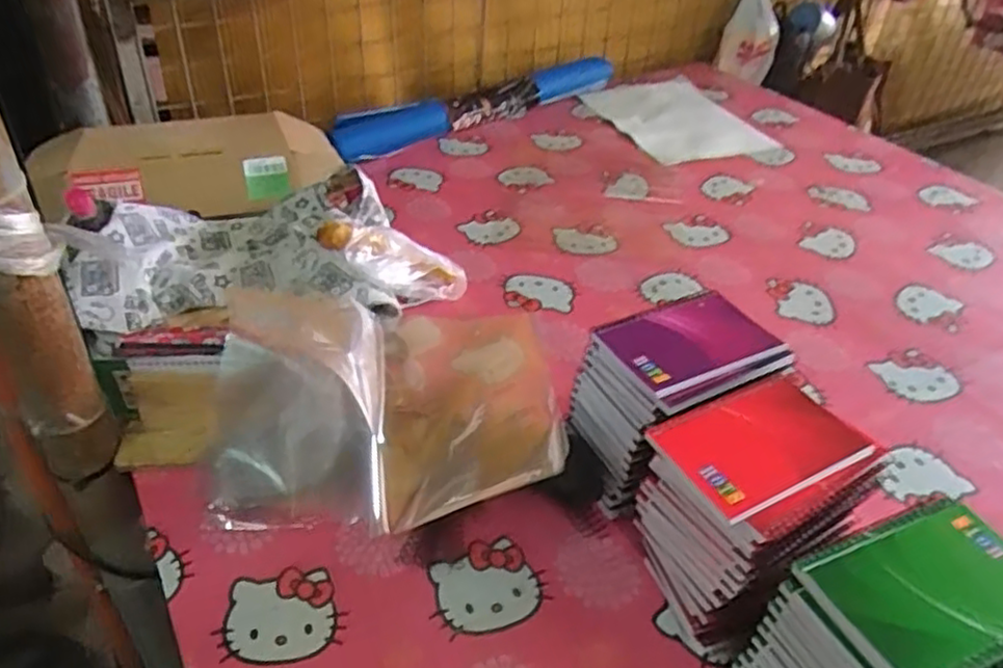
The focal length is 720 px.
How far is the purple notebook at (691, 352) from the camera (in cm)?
57.1
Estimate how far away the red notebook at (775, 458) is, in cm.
48.9
